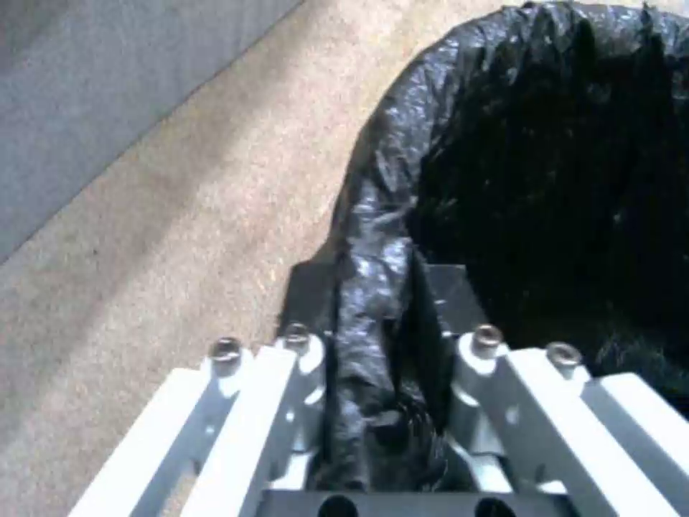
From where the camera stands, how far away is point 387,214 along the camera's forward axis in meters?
0.109

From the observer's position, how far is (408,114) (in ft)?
0.408

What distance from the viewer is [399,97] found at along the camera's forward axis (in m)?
0.128

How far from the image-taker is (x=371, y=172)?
11.6cm

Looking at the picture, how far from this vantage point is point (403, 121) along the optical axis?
12.3 centimetres

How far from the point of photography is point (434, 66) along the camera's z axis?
135 mm

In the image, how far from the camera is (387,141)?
0.119 metres
